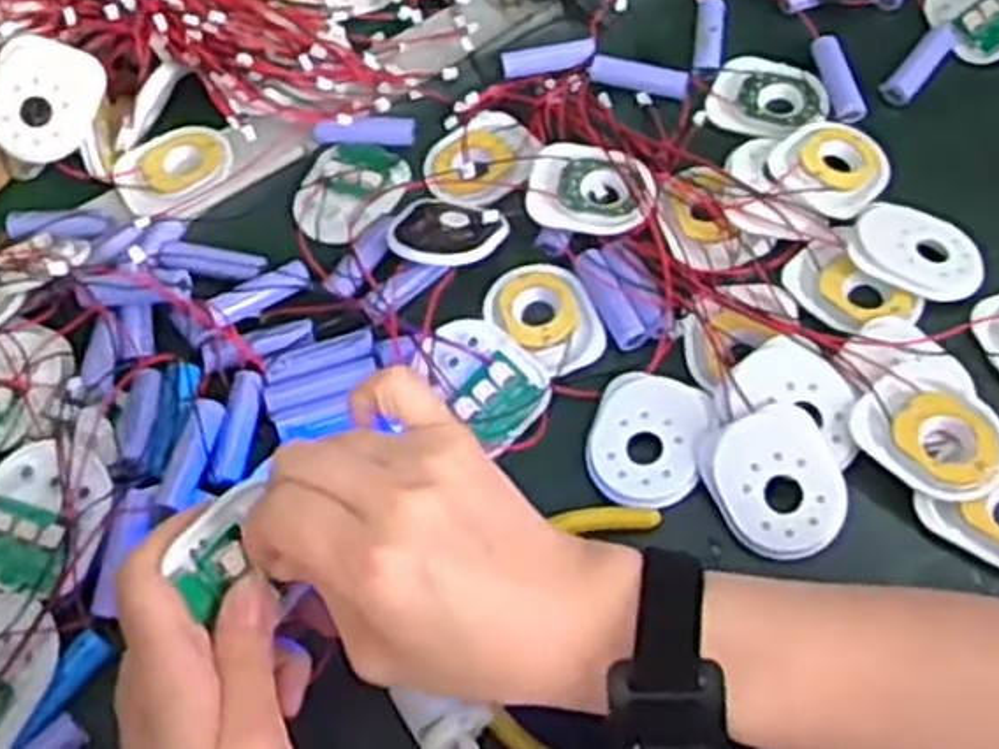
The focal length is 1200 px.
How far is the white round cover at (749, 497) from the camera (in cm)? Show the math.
Edge pixels: (742, 415), (812, 555)
Physical size ≈ 6.2 cm
Size in the image = √((812 - 742)² + (555 - 415)²) = 157 px
Depth = focal length × physical size / size in the image = 1200 × 6.2 / 157 = 47.4 cm
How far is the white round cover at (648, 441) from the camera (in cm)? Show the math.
Edge pixels: (648, 373), (648, 508)
Physical size ≈ 5.6 cm
Size in the image = 508 - 373 = 135 px
Depth = focal length × physical size / size in the image = 1200 × 5.6 / 135 = 49.8 cm
